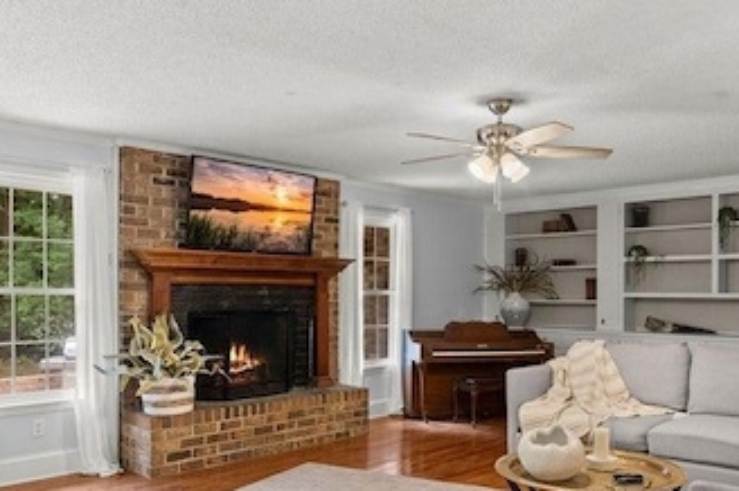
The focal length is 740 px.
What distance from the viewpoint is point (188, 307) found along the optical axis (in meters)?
5.56

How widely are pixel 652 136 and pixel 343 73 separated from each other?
2.46 metres

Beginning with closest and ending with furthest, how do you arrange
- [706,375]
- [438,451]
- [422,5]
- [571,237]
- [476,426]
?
[422,5]
[706,375]
[438,451]
[476,426]
[571,237]

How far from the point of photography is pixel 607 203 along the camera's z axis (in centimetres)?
757

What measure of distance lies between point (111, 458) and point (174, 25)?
3.26m

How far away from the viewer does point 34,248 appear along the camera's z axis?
4.99m

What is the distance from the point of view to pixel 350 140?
17.4ft

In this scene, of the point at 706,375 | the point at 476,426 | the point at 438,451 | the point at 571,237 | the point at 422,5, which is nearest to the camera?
the point at 422,5

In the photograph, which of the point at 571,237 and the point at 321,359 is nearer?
the point at 321,359

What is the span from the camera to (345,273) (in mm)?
6891

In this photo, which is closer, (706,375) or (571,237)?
(706,375)

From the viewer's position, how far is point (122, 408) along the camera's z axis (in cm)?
524

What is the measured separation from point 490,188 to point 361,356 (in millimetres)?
2247

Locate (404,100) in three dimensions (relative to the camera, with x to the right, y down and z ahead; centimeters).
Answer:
(20, -80, 419)

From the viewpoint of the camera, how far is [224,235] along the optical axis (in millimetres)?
5754

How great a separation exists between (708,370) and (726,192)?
109 inches

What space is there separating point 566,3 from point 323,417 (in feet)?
13.2

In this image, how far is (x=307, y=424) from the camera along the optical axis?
227 inches

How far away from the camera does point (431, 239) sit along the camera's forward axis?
7.92 meters

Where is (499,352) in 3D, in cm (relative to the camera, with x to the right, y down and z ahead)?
(124, 103, 694)

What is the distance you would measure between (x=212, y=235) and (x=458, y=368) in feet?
9.02

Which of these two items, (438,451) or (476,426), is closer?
(438,451)

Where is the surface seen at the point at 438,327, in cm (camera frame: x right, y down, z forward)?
(76, 91, 798)
